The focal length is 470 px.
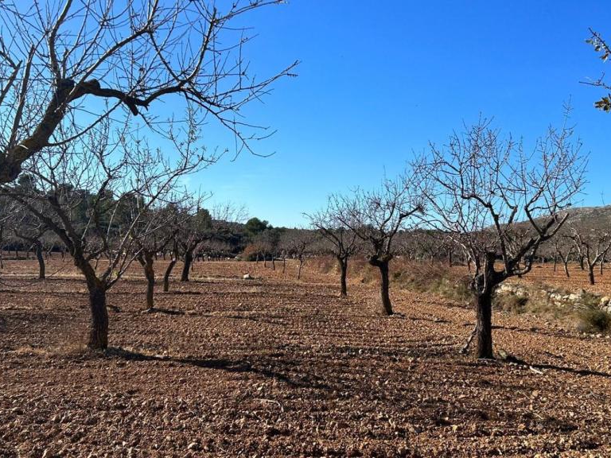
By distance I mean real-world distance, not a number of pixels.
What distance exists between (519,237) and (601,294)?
970cm

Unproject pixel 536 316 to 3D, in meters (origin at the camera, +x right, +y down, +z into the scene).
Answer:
(7.26, 2.74, 14.50)

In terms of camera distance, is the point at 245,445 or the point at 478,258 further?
the point at 478,258

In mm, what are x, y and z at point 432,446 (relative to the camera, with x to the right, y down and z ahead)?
(1114, 1906, 4084)

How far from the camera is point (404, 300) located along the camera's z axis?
60.2 ft

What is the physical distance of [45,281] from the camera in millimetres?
23405

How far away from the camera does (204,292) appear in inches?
770

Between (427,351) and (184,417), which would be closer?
(184,417)

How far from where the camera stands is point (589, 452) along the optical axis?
396 cm

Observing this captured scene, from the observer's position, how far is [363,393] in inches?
220

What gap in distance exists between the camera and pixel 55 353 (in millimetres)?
7738

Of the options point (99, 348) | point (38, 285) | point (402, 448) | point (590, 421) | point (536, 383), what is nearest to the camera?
point (402, 448)

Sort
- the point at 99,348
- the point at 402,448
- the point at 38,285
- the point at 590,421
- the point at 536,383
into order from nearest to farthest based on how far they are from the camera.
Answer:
the point at 402,448 → the point at 590,421 → the point at 536,383 → the point at 99,348 → the point at 38,285

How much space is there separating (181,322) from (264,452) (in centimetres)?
800

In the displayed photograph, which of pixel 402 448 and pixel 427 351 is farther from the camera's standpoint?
pixel 427 351

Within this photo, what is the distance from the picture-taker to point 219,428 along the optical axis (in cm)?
444

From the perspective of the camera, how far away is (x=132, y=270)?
1348 inches

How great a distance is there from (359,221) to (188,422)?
543 inches

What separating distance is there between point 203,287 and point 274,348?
14296mm

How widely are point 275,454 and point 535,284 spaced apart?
17.6 metres

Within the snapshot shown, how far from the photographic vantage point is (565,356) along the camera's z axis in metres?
8.38

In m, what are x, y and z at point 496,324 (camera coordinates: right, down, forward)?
(5.10, 2.55, 12.34)

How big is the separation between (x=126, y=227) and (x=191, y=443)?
6.82 m
